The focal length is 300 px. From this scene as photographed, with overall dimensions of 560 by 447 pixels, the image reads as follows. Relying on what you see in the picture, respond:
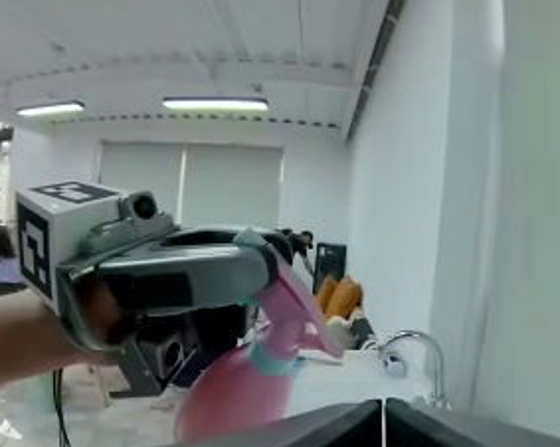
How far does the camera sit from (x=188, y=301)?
0.172 metres

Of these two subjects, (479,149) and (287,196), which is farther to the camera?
(287,196)

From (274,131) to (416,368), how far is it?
406.2 cm

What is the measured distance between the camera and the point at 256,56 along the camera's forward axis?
2.784 m

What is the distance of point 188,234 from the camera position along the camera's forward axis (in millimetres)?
232

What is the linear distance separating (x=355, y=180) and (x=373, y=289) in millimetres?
1767

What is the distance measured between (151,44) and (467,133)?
300.1 cm

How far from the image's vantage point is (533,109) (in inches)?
22.51

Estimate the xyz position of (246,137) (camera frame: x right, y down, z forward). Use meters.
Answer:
(-0.513, -1.236, 4.476)

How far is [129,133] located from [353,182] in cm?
355.1

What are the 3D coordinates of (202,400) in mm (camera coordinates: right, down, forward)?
(-60, 120, 199)

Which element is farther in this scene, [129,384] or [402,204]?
[402,204]

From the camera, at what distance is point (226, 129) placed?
4529 mm

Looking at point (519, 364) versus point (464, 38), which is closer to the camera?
point (519, 364)

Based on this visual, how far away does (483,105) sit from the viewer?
2.451 feet

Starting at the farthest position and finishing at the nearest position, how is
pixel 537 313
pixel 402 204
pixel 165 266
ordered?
pixel 402 204 → pixel 537 313 → pixel 165 266

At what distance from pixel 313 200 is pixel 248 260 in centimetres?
410.7

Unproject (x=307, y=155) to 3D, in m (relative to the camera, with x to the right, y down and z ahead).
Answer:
(0.367, -0.975, 4.306)

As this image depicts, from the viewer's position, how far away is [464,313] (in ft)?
2.473

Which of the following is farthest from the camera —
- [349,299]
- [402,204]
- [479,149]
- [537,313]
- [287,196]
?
[287,196]

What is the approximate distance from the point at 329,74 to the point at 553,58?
2.482m

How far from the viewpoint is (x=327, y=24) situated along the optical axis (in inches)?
84.28

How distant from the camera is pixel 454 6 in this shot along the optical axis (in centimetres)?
76.1
